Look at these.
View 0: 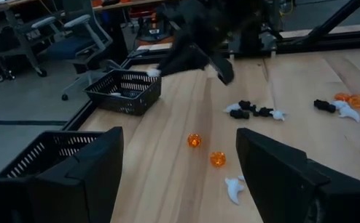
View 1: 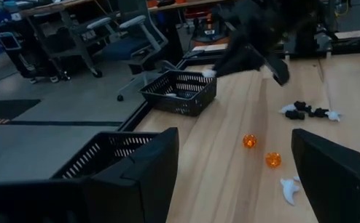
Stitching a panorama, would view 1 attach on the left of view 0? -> yes
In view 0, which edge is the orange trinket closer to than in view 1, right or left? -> left
